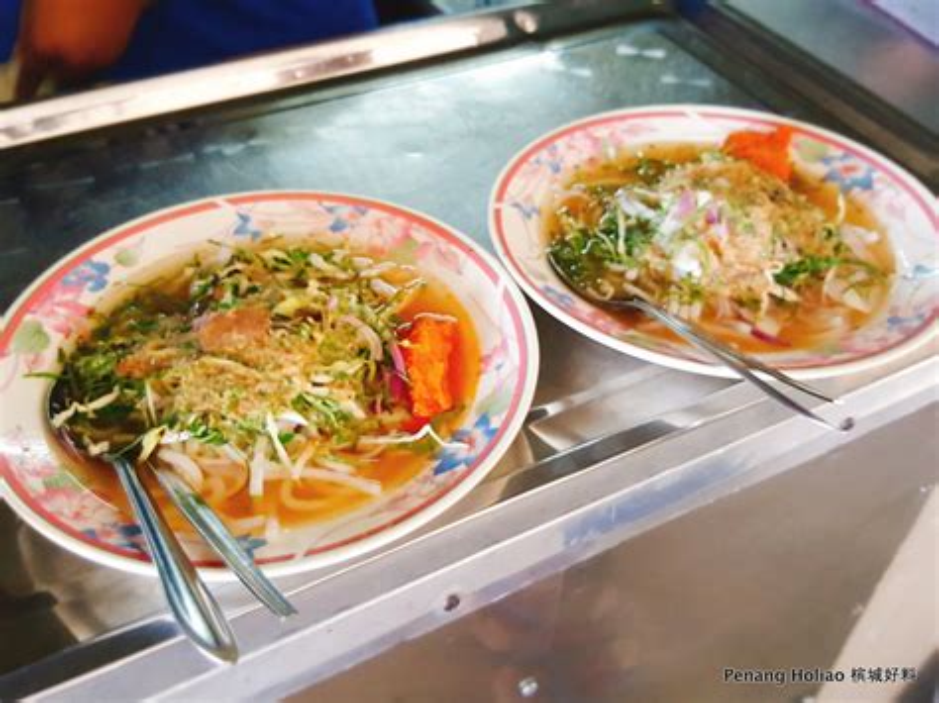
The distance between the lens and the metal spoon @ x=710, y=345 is 57.4cm.
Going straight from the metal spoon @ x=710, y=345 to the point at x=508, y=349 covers 8.2cm.
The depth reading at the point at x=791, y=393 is 58.3cm.
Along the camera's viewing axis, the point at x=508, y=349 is 57.1cm out.
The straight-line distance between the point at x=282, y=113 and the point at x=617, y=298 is 22.7cm.
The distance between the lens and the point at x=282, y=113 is 74.2cm.
